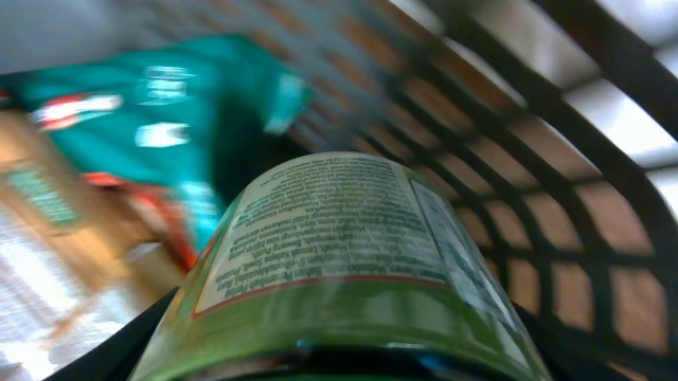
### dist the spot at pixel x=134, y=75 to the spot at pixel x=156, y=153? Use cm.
3.3 cm

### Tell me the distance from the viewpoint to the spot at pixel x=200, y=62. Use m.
0.142 m

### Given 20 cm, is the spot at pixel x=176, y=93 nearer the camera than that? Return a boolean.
True

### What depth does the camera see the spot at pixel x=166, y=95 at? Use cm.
13.8 cm

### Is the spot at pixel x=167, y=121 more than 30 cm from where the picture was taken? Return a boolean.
False

